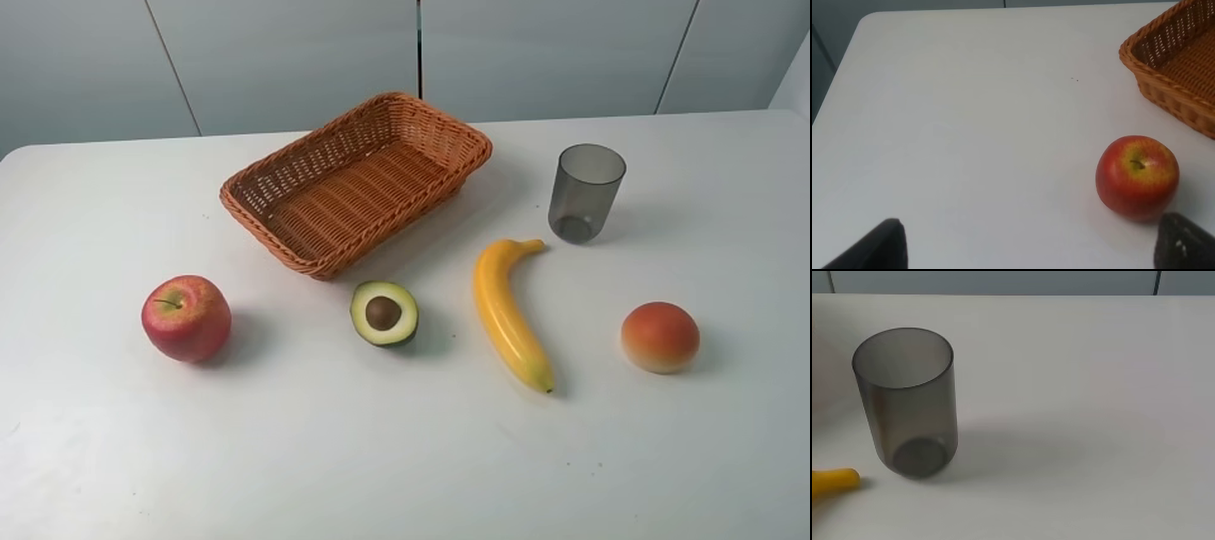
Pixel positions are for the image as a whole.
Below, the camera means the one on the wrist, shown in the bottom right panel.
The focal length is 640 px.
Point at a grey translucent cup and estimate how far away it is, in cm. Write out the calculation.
Position in the image: (905, 402)
Edges: (900, 328), (909, 477)
Size in the image = sqrt((909 - 900)^2 + (477 - 328)^2) = 149 px
Actual size ≈ 11.1 cm
Depth = focal length * actual size / size in the image = 640 * 11.1 / 149 = 47.7 cm
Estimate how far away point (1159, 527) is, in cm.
46.2
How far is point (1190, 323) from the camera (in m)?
0.625
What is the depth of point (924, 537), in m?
0.461
